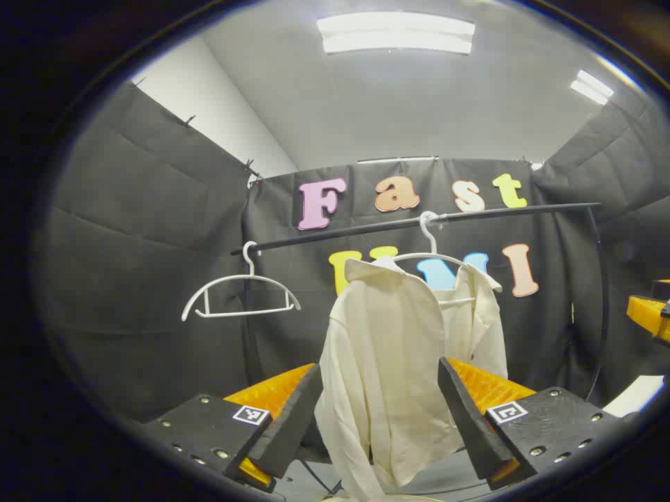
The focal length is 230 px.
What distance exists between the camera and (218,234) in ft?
3.546

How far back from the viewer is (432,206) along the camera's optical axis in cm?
103.2

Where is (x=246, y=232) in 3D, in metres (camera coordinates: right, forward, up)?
(-0.543, 1.271, 0.126)

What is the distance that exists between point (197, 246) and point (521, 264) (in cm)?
149.5

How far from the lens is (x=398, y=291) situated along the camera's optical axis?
0.296 meters

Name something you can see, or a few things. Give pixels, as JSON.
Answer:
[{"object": "white plastic hanger", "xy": [435, 256]}]

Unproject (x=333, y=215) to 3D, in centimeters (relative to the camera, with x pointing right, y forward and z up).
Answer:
(-1.0, 121.8, 22.5)

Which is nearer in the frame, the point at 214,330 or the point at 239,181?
the point at 214,330

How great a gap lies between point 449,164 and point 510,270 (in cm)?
75.2

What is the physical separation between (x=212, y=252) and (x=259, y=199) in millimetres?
531

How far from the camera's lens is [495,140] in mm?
1854

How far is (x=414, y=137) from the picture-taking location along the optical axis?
2.261 metres

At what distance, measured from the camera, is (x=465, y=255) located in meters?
0.869

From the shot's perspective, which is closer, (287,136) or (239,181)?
(239,181)

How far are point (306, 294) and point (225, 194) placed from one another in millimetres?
822

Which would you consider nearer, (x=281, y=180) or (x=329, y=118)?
(x=281, y=180)

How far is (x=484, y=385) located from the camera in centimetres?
7.9

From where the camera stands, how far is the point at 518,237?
763mm
